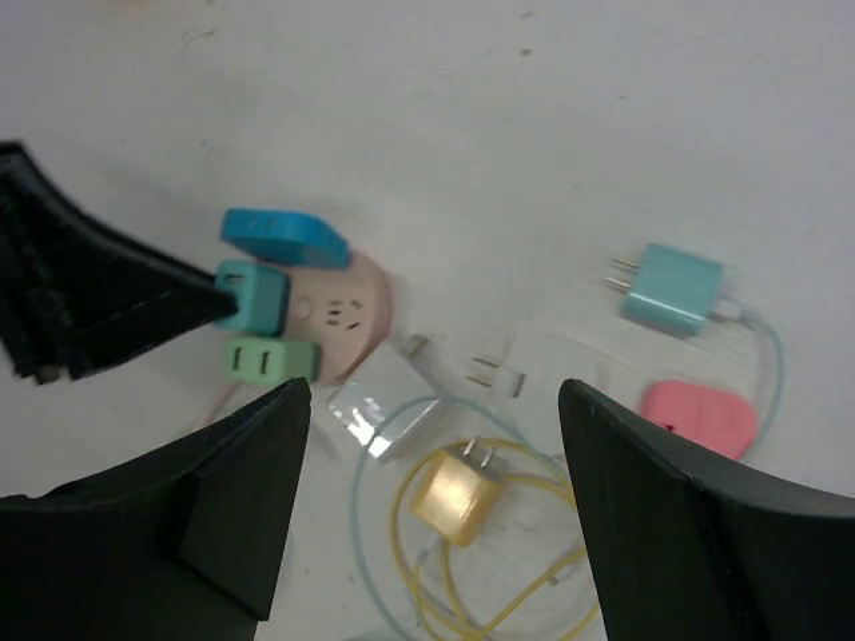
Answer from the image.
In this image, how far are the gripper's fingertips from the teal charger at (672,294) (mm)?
My estimate: 189 millimeters.
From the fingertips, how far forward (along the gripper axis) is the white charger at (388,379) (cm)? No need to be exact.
10 centimeters forward.
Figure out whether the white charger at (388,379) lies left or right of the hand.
From what I can see, left.
